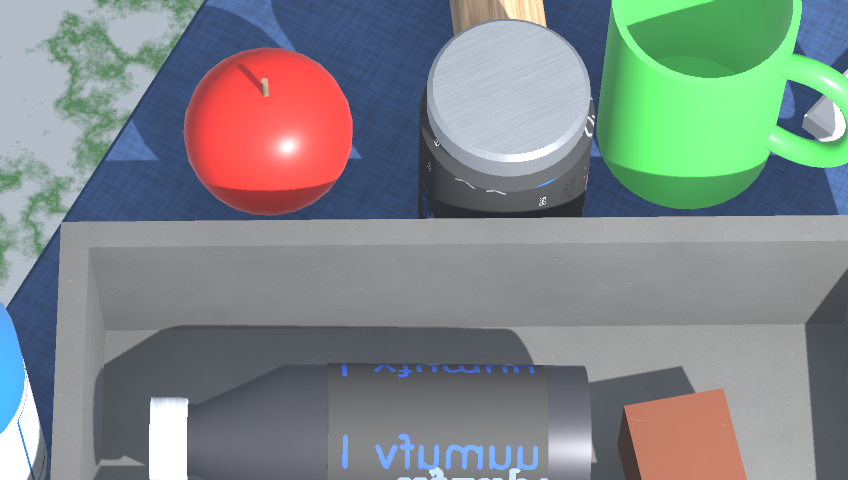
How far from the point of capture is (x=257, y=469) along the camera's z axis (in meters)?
1.093

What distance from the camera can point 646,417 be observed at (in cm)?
113.3

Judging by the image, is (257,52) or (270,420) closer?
(270,420)

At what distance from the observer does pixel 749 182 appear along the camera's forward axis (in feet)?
3.988

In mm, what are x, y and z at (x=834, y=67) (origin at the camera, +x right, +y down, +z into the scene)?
(163, -68, 1243)

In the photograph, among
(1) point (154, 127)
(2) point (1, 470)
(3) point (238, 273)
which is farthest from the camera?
(1) point (154, 127)

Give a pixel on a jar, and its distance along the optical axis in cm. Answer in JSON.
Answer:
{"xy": [505, 125], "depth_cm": 111.2}

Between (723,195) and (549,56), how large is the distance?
0.121m

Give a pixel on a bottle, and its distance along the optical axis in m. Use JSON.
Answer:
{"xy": [381, 425], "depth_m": 1.090}

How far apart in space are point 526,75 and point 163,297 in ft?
0.526

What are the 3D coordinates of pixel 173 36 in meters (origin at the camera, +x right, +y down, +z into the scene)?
(-0.155, -0.126, 1.941)

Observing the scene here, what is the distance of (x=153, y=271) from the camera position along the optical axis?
1.140 metres

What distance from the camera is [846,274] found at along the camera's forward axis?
115.1 centimetres

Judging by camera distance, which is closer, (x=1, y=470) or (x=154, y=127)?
(x=1, y=470)

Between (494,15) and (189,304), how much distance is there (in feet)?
0.532

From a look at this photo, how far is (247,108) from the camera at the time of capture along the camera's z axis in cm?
116.6

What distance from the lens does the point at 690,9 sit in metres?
1.207

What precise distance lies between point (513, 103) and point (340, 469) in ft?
0.474

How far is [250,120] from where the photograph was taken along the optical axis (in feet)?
3.820
